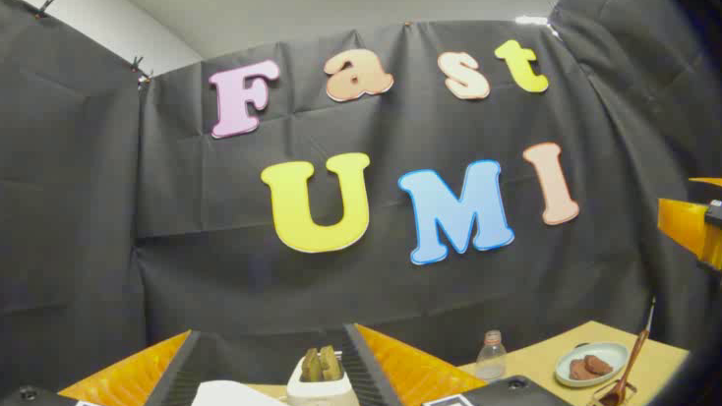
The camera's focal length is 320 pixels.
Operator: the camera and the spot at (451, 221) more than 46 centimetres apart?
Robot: Yes.
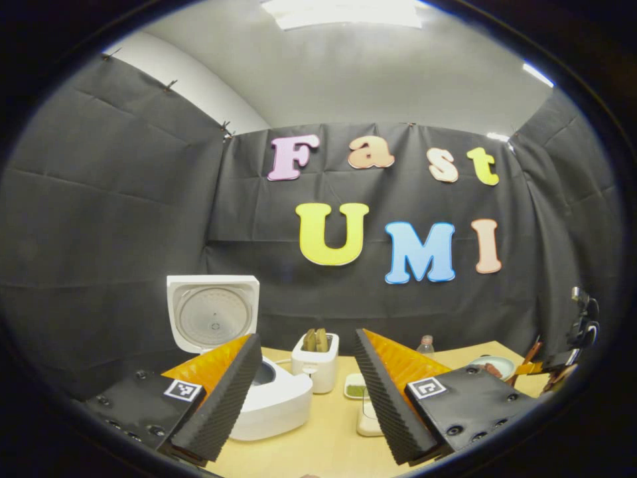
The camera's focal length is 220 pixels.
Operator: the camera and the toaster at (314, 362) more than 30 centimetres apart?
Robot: Yes.
